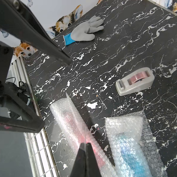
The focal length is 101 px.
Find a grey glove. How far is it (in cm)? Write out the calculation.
Position in the image: (85, 31)
Endpoints: (65, 44), (103, 22)
Size in pixels = √((103 − 65)² + (44 − 22)²) = 44 px
True size ≈ 22.6 cm
Distance = focal length × true size / size in pixels = 101 × 22.6 / 44 = 51.9 cm
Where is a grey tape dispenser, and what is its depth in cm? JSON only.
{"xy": [135, 81], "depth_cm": 33.2}
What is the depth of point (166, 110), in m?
0.322
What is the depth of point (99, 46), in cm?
48.6
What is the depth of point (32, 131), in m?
0.114
